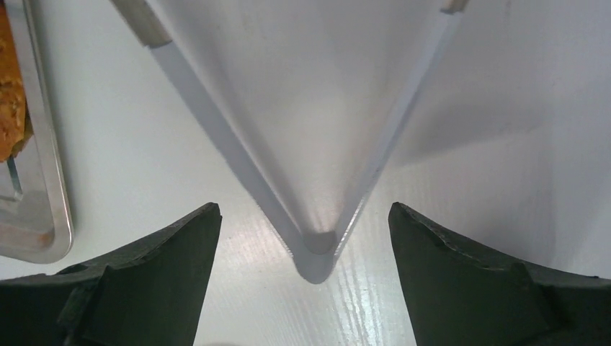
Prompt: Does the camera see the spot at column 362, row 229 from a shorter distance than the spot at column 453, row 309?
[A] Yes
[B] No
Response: [B] No

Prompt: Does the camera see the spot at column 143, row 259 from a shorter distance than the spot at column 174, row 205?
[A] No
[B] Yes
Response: [B] Yes

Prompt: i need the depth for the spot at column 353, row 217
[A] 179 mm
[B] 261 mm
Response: [A] 179 mm

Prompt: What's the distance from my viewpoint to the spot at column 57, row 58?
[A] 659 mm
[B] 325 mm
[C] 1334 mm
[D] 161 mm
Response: [D] 161 mm

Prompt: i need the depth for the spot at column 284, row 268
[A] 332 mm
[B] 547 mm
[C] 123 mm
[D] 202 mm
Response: [D] 202 mm

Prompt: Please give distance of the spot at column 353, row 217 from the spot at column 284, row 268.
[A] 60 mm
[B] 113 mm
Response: [A] 60 mm

